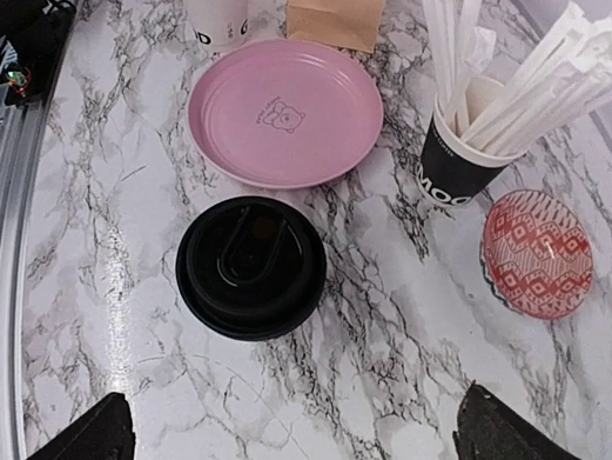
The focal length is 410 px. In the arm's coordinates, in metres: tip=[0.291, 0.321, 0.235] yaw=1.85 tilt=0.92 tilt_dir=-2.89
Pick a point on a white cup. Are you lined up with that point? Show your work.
White cup: at (216, 4)
Going straight down, the gripper lands at: (285, 408)
Gap right in the picture ≈ -0.076 m
Gap up in the picture ≈ 0.389 m
Picture right, in the arm's axes = (cos(yaw), sin(yaw)) = (cos(1.85), sin(1.85)) = (-0.276, 0.961)
Picture up, in the arm's axes = (-sin(yaw), cos(yaw)) = (-0.961, -0.276)
Move = gap right × picture right + gap up × picture up = -0.076 × (-0.276, 0.961) + 0.389 × (-0.961, -0.276) = (-0.353, -0.180) m
Goal = tip + move = (0.291, 0.321) + (-0.353, -0.180) = (-0.062, 0.141) m
Length of the move = √((-0.353)² + (-0.180)²) = 0.396 m
Lined up (within 0.02 m)? 0.396 ≥ 0.02, so no
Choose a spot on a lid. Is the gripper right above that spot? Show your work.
Lid: at (250, 257)
Going straight down, the gripper lands at: (285, 408)
Gap right in the picture ≈ -0.021 m
Gap up in the picture ≈ 0.084 m
Picture right, in the arm's axes = (cos(yaw), sin(yaw)) = (cos(1.85), sin(1.85)) = (-0.276, 0.961)
Picture up, in the arm's axes = (-sin(yaw), cos(yaw)) = (-0.961, -0.276)
Move = gap right × picture right + gap up × picture up = -0.021 × (-0.276, 0.961) + 0.084 × (-0.961, -0.276) = (-0.075, -0.043) m
Goal = tip + move = (0.291, 0.321) + (-0.075, -0.043) = (0.216, 0.278) m
Length of the move = √((-0.075)² + (-0.043)²) = 0.086 m
Lined up (within 0.02 m)? 0.086 ≥ 0.02, so no
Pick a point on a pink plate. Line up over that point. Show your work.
Pink plate: at (284, 114)
Going straight down, the gripper lands at: (285, 408)
Gap right in the picture ≈ 0.000 m
Gap up in the picture ≈ 0.284 m
Picture right, in the arm's axes = (cos(yaw), sin(yaw)) = (cos(1.85), sin(1.85)) = (-0.276, 0.961)
Picture up, in the arm's axes = (-sin(yaw), cos(yaw)) = (-0.961, -0.276)
Move = gap right × picture right + gap up × picture up = 0.000 × (-0.276, 0.961) + 0.284 × (-0.961, -0.276) = (-0.273, -0.078) m
Goal = tip + move = (0.291, 0.321) + (-0.273, -0.078) = (0.018, 0.243) m
Length of the move = √((-0.273)² + (-0.078)²) = 0.284 m
Lined up to begin with (within 0.02 m)? 0.284 ≥ 0.02, so no
